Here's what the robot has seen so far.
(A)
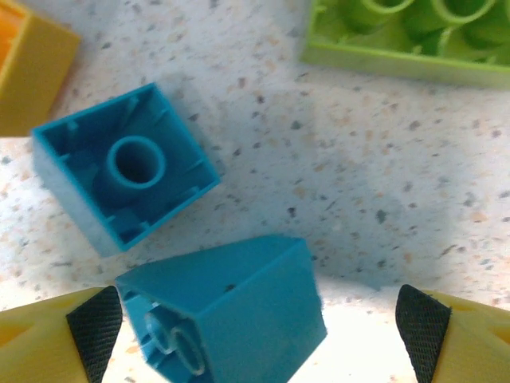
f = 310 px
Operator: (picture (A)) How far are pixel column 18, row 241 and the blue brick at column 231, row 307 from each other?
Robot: 81 millimeters.
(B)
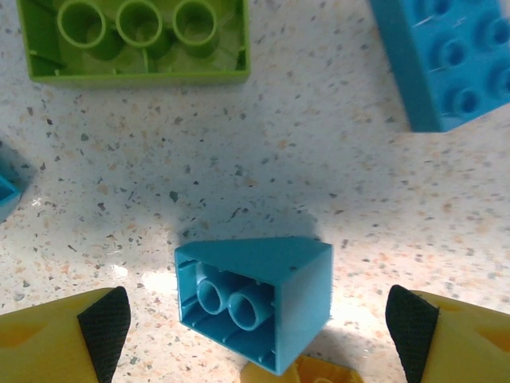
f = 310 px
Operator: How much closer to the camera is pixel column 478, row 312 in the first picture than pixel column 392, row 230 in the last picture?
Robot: 59 millimeters.
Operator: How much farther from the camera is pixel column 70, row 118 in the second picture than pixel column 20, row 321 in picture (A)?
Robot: 43 millimeters.
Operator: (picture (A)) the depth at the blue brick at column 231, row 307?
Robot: 68 millimeters.
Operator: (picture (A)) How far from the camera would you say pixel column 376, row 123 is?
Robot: 91 millimeters.
